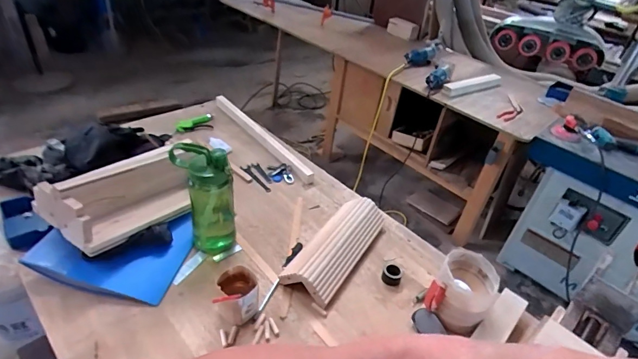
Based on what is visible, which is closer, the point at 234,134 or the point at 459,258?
the point at 459,258

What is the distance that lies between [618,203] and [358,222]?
3.959ft

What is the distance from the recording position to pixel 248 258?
0.92 metres

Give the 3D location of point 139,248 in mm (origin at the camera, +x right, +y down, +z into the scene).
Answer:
(-401, 153, 870)

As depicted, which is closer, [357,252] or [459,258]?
[459,258]

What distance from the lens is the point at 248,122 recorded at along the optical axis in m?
1.31

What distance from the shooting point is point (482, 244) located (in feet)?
7.25

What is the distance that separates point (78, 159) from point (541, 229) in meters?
1.82

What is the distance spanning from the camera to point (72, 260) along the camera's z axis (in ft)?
2.64

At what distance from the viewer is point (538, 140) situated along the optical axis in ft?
5.52

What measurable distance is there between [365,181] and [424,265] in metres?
1.55

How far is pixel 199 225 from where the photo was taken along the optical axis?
3.007ft

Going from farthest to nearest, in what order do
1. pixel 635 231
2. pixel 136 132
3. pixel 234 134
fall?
pixel 635 231, pixel 234 134, pixel 136 132

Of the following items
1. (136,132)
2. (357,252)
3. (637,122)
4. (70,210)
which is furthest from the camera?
(637,122)

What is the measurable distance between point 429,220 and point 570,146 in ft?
2.83

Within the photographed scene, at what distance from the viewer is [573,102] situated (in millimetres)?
1842

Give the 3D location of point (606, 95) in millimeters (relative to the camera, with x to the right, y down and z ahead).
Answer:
(1380, -403, 1869)

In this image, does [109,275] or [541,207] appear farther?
[541,207]

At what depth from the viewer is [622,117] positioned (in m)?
1.75

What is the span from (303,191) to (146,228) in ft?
1.48

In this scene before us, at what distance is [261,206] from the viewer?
3.561ft

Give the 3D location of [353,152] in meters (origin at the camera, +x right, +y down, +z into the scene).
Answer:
(0.234, -0.179, 2.600)

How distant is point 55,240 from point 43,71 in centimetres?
179.0
